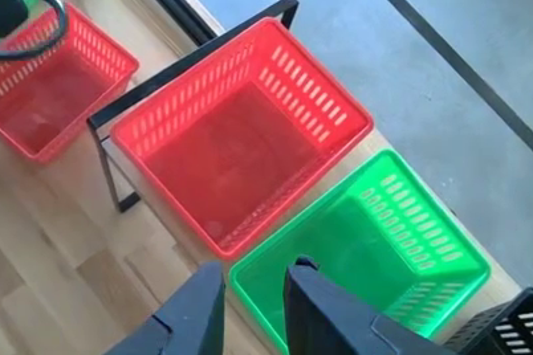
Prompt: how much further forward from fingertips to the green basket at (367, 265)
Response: 0.206 m.

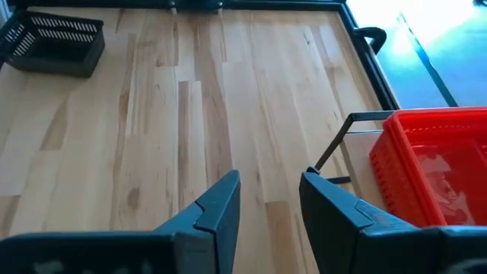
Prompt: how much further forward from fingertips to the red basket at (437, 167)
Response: 0.147 m.

